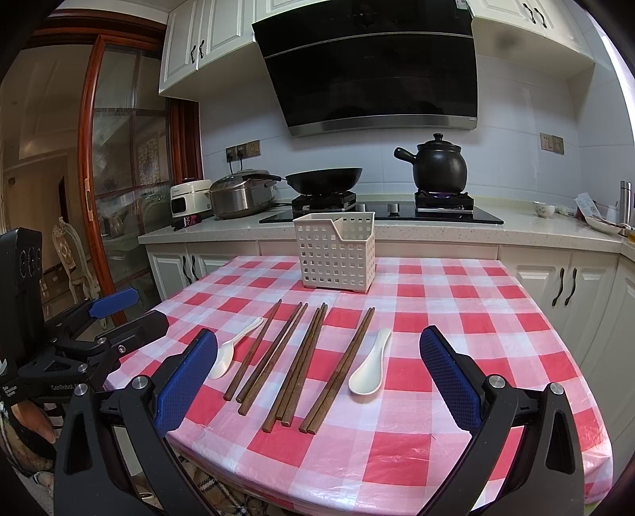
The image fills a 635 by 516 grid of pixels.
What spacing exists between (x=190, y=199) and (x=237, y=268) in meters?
0.73

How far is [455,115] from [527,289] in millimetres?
769

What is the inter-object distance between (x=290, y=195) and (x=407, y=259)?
88.4 centimetres

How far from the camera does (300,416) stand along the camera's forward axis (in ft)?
0.71

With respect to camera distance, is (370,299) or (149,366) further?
(370,299)

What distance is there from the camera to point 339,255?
1.525 ft

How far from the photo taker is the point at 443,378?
0.08 m

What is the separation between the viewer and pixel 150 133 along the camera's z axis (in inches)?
43.95

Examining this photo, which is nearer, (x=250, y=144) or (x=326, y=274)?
(x=326, y=274)

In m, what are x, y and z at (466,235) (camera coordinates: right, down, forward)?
(0.375, -0.069, 0.544)

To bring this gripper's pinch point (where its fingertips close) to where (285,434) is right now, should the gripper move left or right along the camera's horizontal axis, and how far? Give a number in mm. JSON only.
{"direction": "left", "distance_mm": 34}

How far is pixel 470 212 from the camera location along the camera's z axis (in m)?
0.70

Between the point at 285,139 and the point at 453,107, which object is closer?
the point at 453,107

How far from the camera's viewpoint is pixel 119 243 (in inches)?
41.93

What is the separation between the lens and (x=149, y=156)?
1161 millimetres

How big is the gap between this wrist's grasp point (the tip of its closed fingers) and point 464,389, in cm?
8.1

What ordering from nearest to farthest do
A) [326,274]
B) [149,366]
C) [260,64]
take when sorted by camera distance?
[149,366] → [326,274] → [260,64]

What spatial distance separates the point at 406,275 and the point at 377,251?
14.2cm

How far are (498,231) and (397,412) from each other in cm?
54.0

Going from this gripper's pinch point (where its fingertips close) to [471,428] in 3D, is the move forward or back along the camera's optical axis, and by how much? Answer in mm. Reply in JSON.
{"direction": "back", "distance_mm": 73}

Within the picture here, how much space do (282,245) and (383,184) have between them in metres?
0.67

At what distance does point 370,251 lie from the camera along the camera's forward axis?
18.60 inches

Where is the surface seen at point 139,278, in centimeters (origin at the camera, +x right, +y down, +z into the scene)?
(-111.0, 9.7, 121.2)

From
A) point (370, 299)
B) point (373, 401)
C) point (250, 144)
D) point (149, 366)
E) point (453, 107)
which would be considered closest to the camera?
point (373, 401)

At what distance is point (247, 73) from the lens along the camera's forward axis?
102.2cm

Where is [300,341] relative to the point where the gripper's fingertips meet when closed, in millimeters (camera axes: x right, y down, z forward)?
(-28, 80, 217)

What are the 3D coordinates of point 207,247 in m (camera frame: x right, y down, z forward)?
(-0.433, -0.057, 0.880)
